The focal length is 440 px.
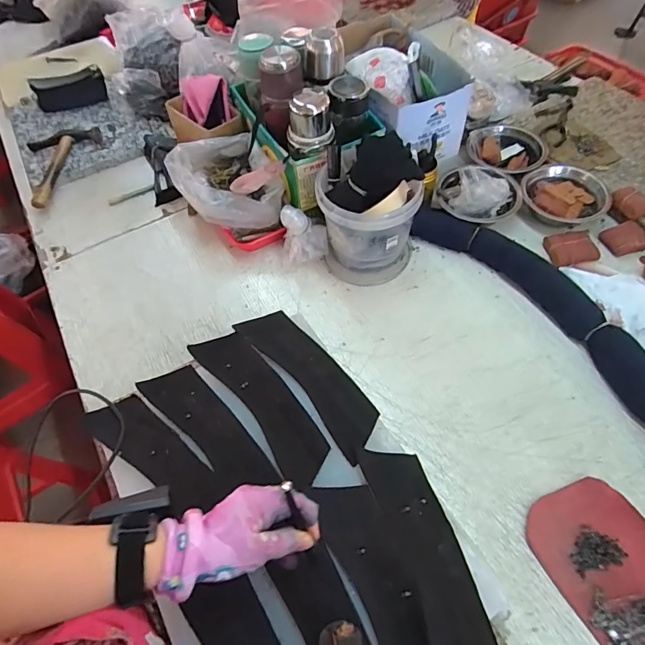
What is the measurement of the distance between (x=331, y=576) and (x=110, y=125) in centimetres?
103.4

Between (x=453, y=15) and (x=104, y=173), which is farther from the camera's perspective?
(x=453, y=15)

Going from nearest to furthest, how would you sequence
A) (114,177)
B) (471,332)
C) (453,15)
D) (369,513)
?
(369,513) < (471,332) < (114,177) < (453,15)

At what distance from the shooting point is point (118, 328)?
27.96 inches

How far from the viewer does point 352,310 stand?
70.1 cm

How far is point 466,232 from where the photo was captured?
73.3 centimetres

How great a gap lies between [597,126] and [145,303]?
3.018 feet

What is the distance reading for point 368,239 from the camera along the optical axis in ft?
2.148

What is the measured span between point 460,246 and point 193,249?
0.479 meters

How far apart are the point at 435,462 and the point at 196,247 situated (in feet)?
1.822

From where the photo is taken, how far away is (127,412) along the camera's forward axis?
54.5cm

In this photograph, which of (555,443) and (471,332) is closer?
(555,443)

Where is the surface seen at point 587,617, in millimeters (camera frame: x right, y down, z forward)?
(280, 312, 460)

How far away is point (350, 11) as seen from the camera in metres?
1.185

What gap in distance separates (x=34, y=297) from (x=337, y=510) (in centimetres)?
149.9

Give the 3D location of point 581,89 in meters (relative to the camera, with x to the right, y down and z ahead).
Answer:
(0.544, -0.489, 0.917)

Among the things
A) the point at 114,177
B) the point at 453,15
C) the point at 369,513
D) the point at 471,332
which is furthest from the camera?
the point at 453,15

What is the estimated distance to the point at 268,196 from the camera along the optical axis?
71.2cm

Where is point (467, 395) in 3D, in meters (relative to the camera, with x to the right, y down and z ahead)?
(0.201, 0.102, 0.606)

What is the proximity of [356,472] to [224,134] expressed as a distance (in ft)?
2.057

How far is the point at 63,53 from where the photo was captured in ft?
3.852

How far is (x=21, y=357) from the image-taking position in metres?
1.197

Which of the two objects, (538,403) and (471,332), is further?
(471,332)
